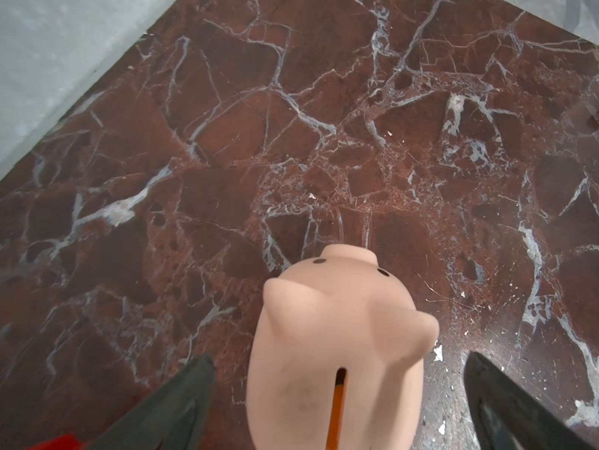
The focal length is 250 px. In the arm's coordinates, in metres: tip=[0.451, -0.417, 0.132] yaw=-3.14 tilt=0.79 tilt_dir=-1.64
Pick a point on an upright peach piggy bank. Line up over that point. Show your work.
Upright peach piggy bank: pixel (337, 351)
Where the gripper would land: (335, 359)
Gap right in the picture ≈ 0.001 m
Gap up in the picture ≈ 0.003 m
Picture right, in the arm's axes = (cos(yaw), sin(yaw)) = (cos(-3.14), sin(-3.14)) = (-1.000, -0.002)
Picture up, in the arm's axes = (-sin(yaw), cos(yaw)) = (0.002, -1.000)
Move = gap right * picture right + gap up * picture up = 0.001 * (-1.000, -0.002) + 0.003 * (0.002, -1.000) = (-0.001, -0.003) m
Goal = tip + move = (0.451, -0.417) + (-0.001, -0.003) = (0.450, -0.420) m
Distance to move = sqrt((-0.001)^2 + (-0.003)^2) = 0.003 m
Lined up before moving (within 0.02 m)? 0.003 < 0.02, so yes
